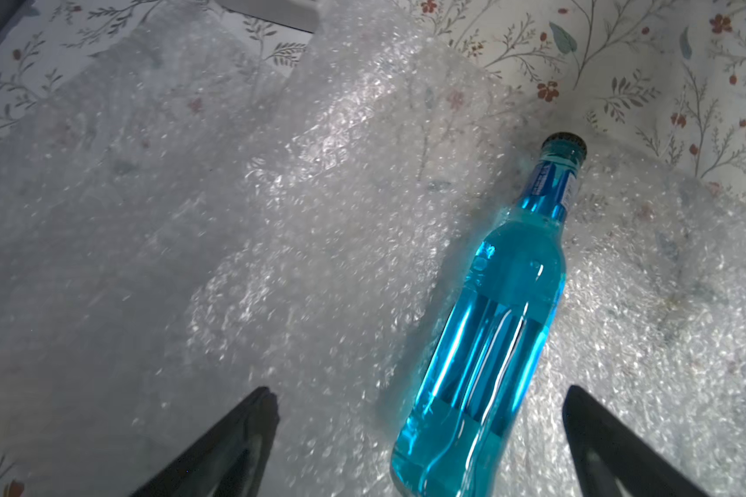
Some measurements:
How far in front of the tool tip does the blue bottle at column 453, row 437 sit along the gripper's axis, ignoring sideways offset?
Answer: approximately 24 mm
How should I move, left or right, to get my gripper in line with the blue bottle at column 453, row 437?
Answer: right
